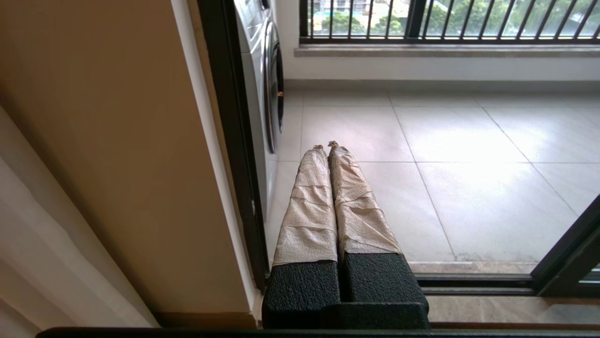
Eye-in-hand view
Q: How far off is pixel 209,178 from whoever took this picture?
A: I'd estimate 21.9in.
Q: Estimate, in the real 3D scene, the distance from pixel 369,61 to pixel 174,236.
A: ~73.7in
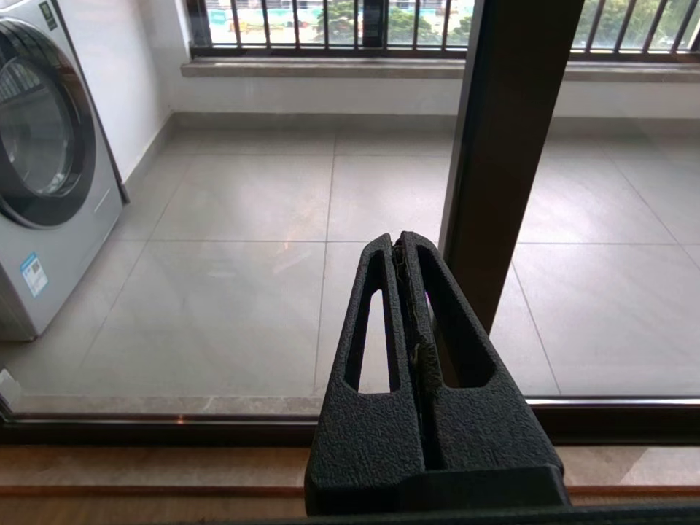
Q: How far off is pixel 328,37 from whoever took this picture?
A: I'd estimate 82.2in.
Q: Estimate, in the real 3D scene, the distance from pixel 316,280 to pixel 328,37.
A: ~48.4in
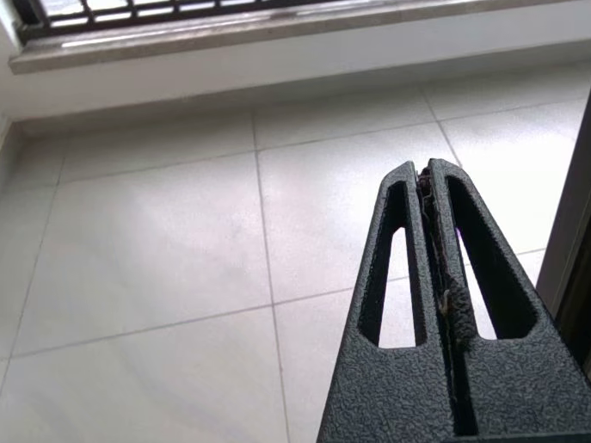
Q: How far off is pixel 9,222 from whoever took this picture?
A: I'd estimate 66.9in.
Q: Estimate, in the real 3D scene, the distance from pixel 468,73 to pixel 348,60.
A: ~17.8in
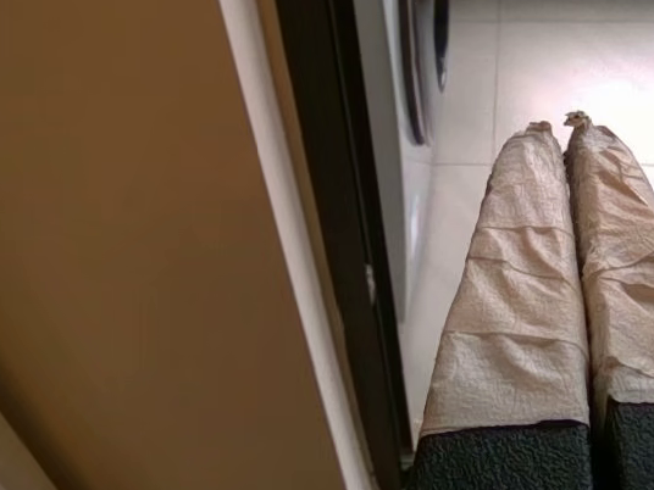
Q: How far off is pixel 480,78 from whoever took this picture?
A: I'd estimate 70.3in.
Q: Estimate, in the real 3D scene, the distance from pixel 558,5 to pixel 138,115.
A: ~67.2in
